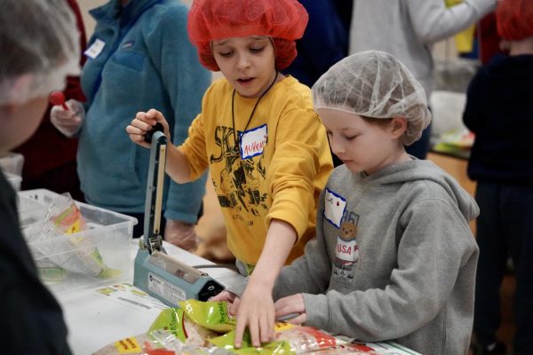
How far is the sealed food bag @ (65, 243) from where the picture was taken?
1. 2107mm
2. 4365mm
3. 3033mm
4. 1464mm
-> 1.
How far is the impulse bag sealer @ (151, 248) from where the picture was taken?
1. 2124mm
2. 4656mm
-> 1.
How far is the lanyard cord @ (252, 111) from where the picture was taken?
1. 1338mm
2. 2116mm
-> 2.
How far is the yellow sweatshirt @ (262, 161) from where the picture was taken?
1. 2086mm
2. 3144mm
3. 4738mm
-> 1.
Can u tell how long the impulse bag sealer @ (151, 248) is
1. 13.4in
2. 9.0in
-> 1.
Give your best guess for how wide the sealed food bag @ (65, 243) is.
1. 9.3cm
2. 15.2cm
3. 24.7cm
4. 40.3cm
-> 2.
